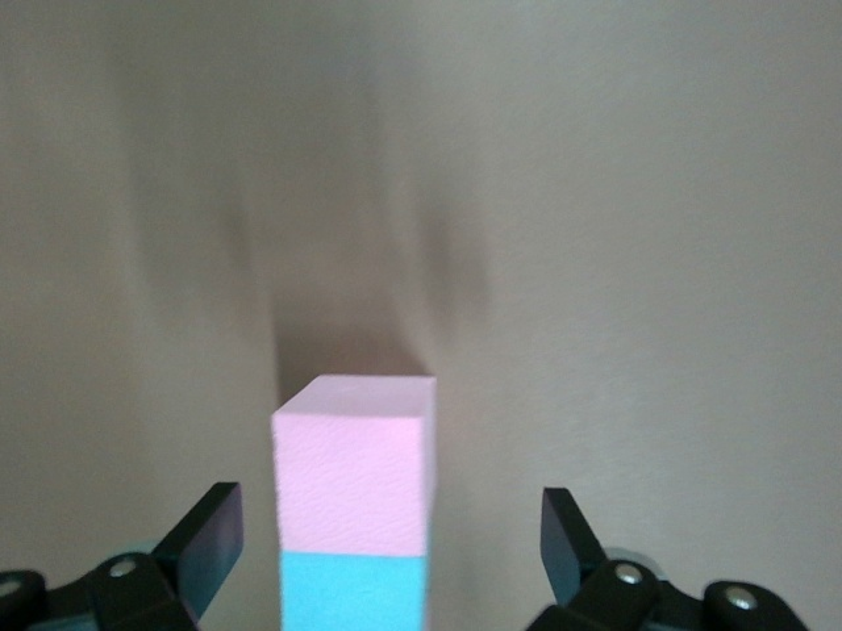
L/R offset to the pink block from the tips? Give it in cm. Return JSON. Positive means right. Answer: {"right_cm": -1.7}
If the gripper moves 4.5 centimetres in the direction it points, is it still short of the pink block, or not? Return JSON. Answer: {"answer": false}
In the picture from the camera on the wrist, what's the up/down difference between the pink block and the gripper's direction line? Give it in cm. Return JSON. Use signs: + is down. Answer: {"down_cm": -1.3}
